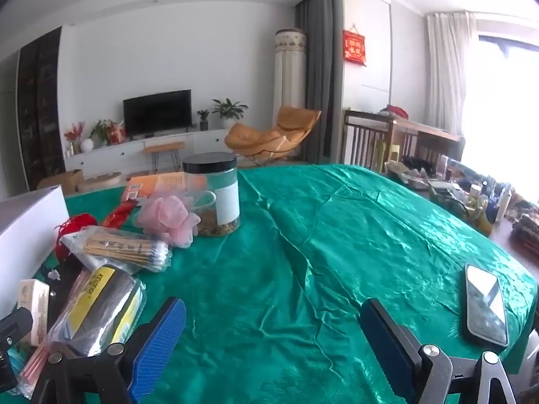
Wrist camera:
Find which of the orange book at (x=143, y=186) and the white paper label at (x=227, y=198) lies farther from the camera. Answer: The orange book, I'd say.
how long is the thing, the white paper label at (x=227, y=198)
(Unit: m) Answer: I'd say 0.055m.
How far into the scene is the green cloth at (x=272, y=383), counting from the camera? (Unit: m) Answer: That's 0.170m.
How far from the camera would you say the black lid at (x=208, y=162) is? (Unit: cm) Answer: It's 32.0cm away.
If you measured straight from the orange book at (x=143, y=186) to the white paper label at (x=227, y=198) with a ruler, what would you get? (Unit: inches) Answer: roughly 11.4in
